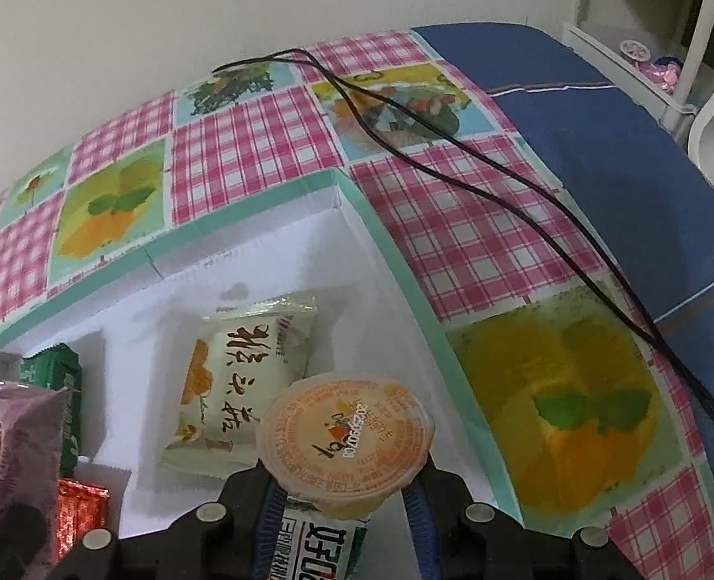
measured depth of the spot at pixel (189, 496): 15.3cm
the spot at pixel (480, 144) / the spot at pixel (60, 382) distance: 30.6cm
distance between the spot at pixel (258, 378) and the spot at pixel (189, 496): 7.0cm
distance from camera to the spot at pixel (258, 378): 16.0cm
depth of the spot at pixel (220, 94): 31.5cm
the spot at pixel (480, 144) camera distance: 25.1cm
